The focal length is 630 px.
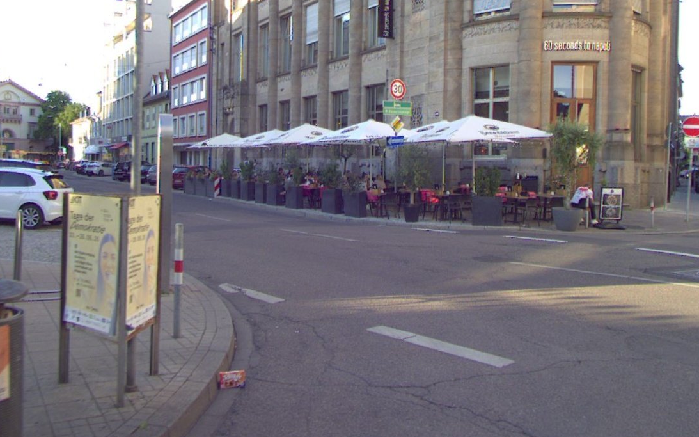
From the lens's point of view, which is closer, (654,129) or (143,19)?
(143,19)

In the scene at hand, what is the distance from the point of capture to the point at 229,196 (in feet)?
91.2

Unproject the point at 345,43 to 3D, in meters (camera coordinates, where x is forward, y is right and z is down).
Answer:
(40.36, -0.28, -10.80)

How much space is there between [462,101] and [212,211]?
11.9m

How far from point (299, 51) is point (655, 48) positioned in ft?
63.6

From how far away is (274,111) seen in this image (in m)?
41.5

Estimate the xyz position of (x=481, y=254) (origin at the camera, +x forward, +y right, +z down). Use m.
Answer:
(11.03, 2.16, 0.57)

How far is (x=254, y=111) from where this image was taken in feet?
145

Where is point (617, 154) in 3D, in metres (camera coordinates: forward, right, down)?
(24.83, 9.82, -2.33)

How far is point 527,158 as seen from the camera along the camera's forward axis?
24633 millimetres

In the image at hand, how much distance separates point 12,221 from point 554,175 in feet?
53.5

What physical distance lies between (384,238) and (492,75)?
15.1 metres

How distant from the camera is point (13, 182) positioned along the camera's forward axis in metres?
15.3

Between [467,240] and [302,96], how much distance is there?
27562mm

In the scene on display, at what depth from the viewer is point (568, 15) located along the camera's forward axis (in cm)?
2447

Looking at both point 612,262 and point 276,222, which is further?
point 276,222

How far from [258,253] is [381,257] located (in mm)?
2153

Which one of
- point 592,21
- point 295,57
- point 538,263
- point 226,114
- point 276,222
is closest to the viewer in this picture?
point 538,263

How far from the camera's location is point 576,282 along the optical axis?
853cm

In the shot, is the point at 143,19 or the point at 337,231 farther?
the point at 337,231

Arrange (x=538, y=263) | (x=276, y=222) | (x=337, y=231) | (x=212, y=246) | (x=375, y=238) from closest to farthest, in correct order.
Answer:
1. (x=538, y=263)
2. (x=212, y=246)
3. (x=375, y=238)
4. (x=337, y=231)
5. (x=276, y=222)

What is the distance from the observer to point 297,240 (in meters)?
12.8

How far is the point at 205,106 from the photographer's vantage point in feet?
172
